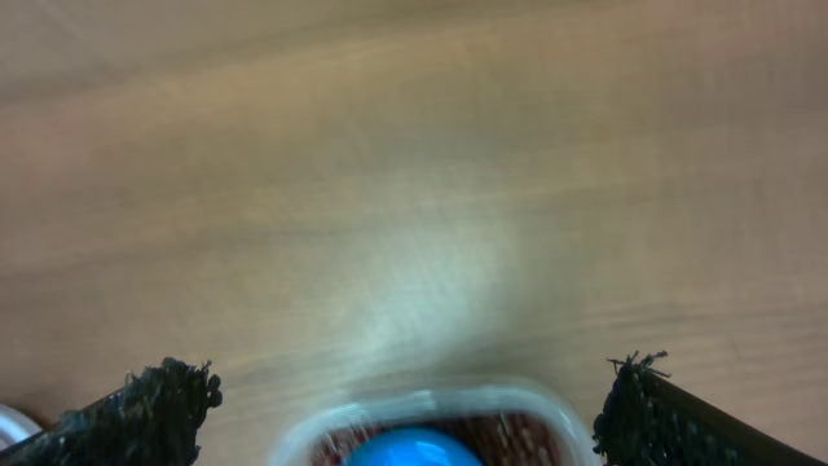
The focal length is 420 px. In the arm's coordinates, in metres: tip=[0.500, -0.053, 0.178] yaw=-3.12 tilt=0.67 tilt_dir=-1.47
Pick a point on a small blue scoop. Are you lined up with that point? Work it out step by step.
Small blue scoop: pixel (409, 447)
Where the gripper would land if lowered straight down: (430, 352)
Error right in the image ≈ -0.008 m
Error up in the image ≈ -0.039 m
Image right, in the arm's axes = (cos(yaw), sin(yaw)) = (cos(-3.12), sin(-3.12)) = (-1.000, -0.022)
Image up, in the arm's axes = (-sin(yaw), cos(yaw)) = (0.022, -1.000)
Move = error right × image right + error up × image up = -0.008 × (-1.000, -0.022) + (-0.039) × (0.022, -1.000) = (0.007, 0.039) m
Goal = tip + move = (0.500, -0.053) + (0.007, 0.039) = (0.507, -0.014) m
Distance to move = √(0.007² + 0.039²) = 0.040 m
Lined up (within 0.02 m)? 0.040 ≥ 0.02, so no
